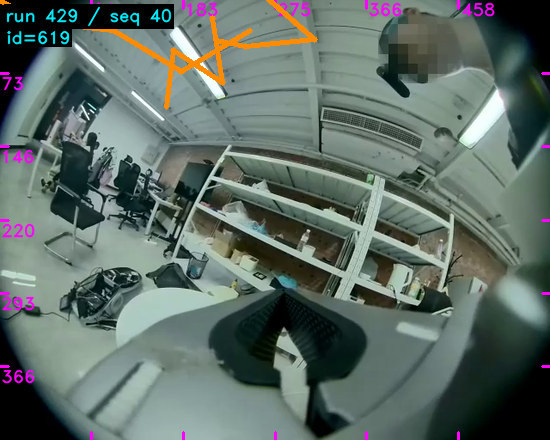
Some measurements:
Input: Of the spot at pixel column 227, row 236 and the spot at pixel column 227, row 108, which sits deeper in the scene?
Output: spot at pixel column 227, row 108
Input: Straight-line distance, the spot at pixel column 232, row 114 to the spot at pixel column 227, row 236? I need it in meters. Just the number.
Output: 2.39
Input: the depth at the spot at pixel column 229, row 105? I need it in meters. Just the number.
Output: 1.79
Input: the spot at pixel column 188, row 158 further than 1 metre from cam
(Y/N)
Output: Y
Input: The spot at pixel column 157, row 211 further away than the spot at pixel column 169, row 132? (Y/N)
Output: N
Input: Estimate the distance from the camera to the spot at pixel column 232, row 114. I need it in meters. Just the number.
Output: 2.02
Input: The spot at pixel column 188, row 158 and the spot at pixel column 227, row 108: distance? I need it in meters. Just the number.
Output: 1.83
